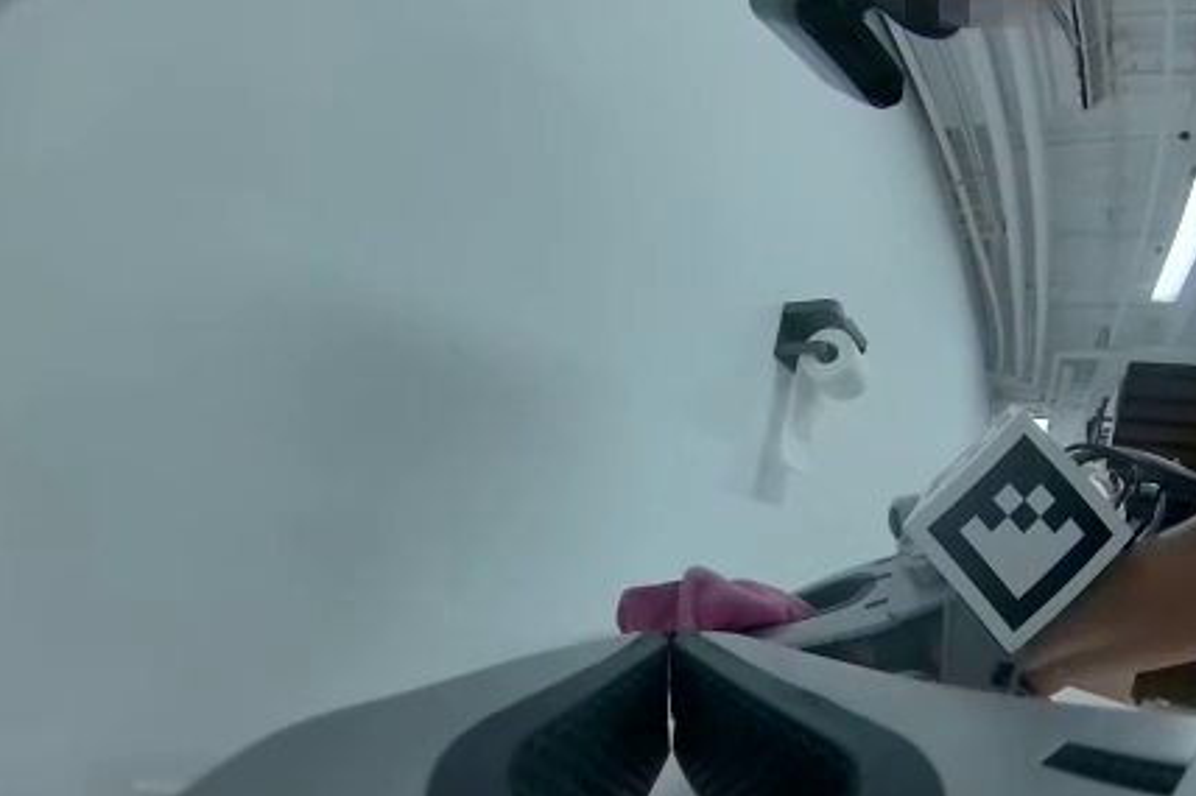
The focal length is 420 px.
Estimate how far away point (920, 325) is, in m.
1.371
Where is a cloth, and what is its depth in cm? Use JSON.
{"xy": [711, 607], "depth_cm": 21.0}
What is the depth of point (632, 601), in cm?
23.1
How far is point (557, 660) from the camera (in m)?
0.090
